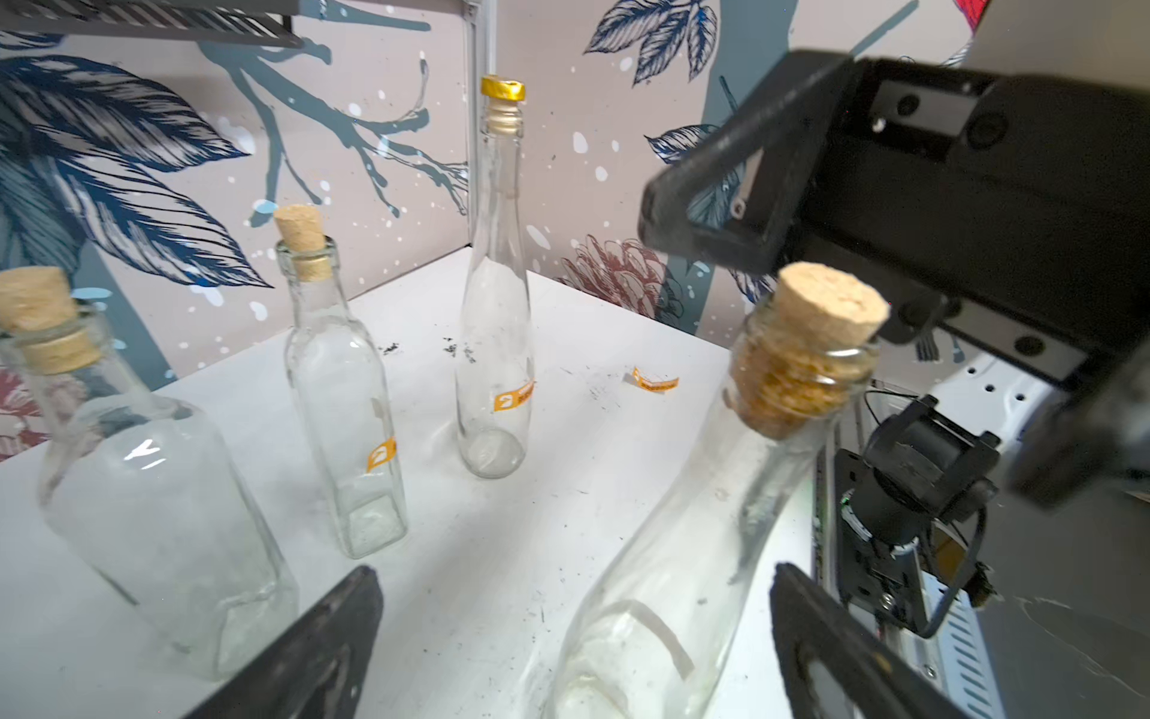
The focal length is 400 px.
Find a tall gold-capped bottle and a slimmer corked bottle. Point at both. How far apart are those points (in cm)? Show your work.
Tall gold-capped bottle: at (495, 311), depth: about 33.3 cm
Slimmer corked bottle: at (344, 404), depth: about 26.2 cm
Offset in the image plane: about 10.5 cm
Depth offset = 33.3 - 26.2 = 7.1 cm
Total distance = sqrt(offset in the image plane^2 + depth offset^2) = sqrt(10.5^2 + 7.1^2) = 12.7 cm
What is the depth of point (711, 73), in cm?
56.3
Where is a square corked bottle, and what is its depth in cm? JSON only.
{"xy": [156, 497], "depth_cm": 18.9}
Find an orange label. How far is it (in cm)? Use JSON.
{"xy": [381, 454], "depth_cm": 29.9}
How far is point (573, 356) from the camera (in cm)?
62.0
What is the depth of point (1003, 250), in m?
0.109
